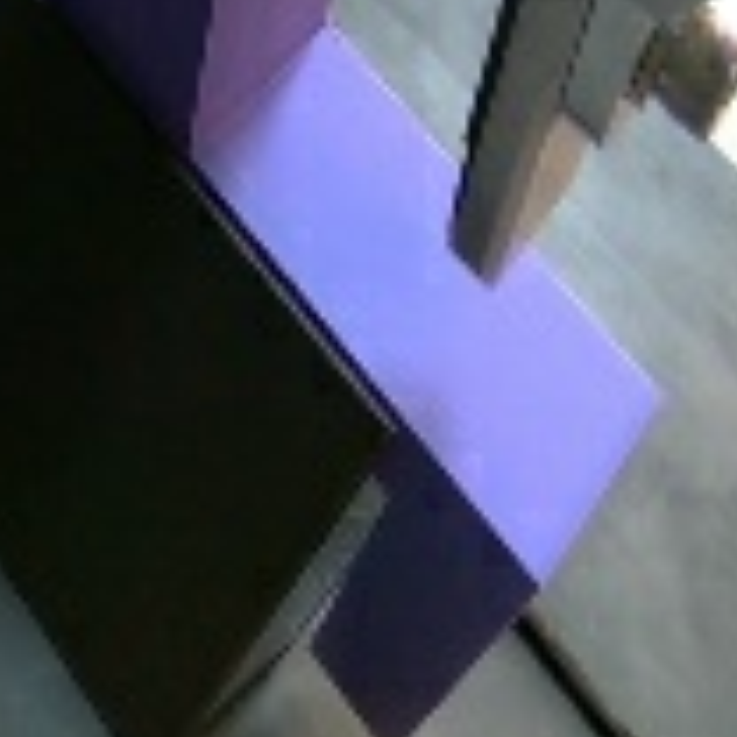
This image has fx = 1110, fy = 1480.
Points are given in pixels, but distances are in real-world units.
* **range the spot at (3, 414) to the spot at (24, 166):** 2.7 cm
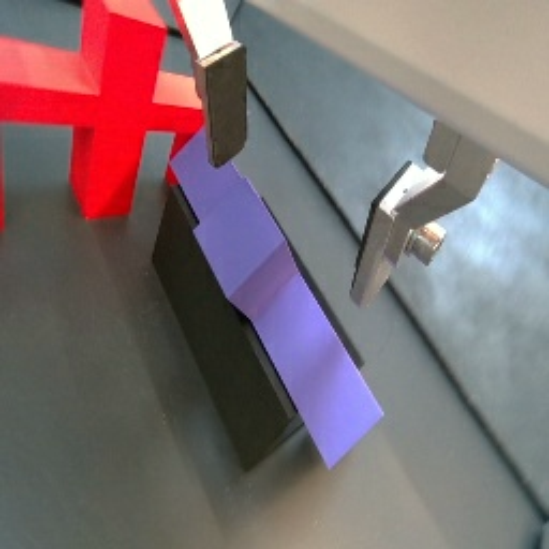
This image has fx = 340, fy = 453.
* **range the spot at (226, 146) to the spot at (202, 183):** 3.8 cm
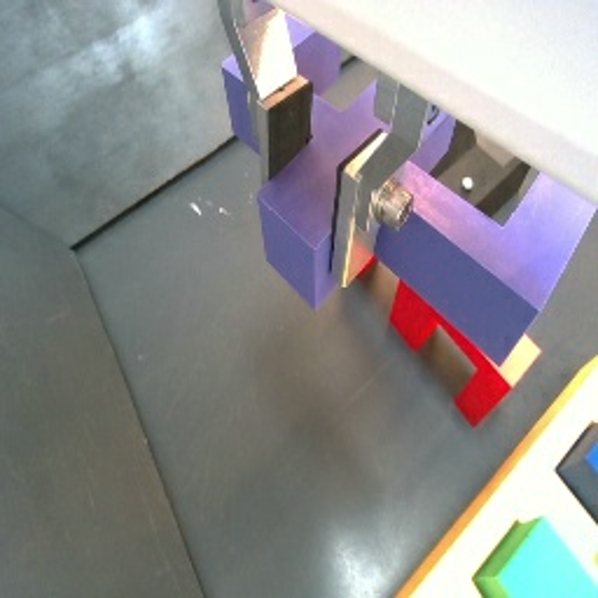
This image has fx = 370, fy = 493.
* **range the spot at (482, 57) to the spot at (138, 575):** 26.1 cm
